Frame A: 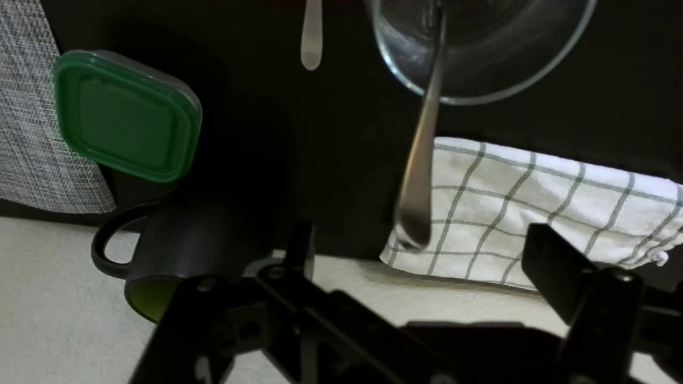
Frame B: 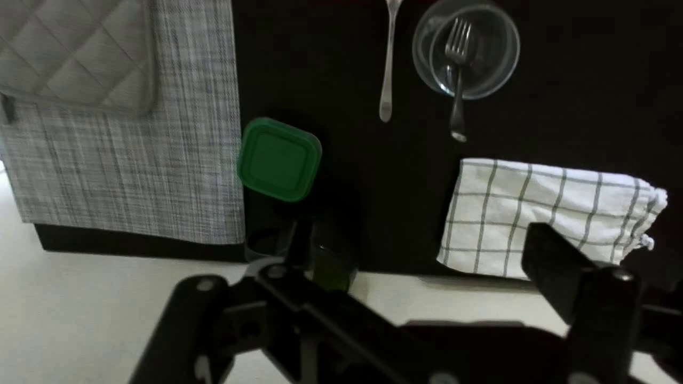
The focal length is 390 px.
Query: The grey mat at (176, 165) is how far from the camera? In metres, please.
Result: 0.505
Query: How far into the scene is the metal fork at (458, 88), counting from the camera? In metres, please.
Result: 0.402
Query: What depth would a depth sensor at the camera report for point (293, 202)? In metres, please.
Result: 0.510
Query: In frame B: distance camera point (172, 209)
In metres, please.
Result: 0.531
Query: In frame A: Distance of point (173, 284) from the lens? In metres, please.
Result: 0.268
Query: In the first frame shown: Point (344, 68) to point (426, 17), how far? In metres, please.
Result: 0.068
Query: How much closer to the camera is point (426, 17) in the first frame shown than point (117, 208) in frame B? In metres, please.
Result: 0.331
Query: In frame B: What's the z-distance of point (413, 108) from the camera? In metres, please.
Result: 0.445
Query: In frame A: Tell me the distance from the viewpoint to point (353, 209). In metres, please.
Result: 0.362
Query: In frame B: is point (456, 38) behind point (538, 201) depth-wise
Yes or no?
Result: no
